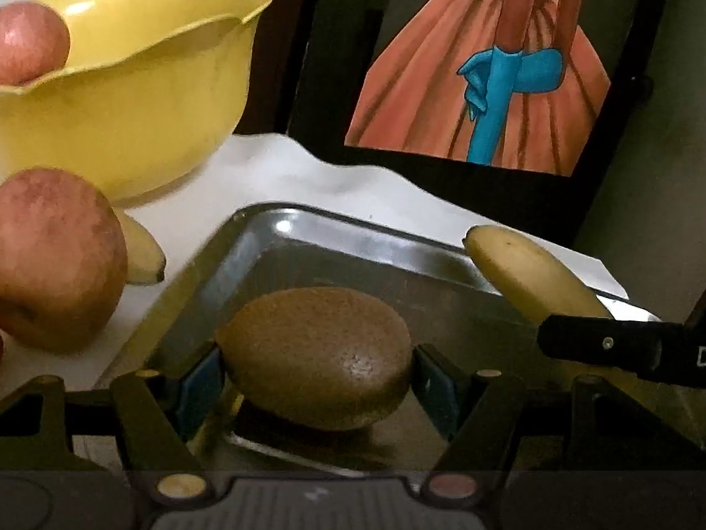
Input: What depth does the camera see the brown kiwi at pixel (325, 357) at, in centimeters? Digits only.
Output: 13.4
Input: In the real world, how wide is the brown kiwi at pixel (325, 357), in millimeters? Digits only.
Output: 60
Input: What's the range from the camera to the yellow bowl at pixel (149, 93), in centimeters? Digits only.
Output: 18.1
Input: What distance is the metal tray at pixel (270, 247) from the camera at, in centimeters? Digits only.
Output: 25.4
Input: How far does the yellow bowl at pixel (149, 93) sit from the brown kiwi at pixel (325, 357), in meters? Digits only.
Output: 0.131
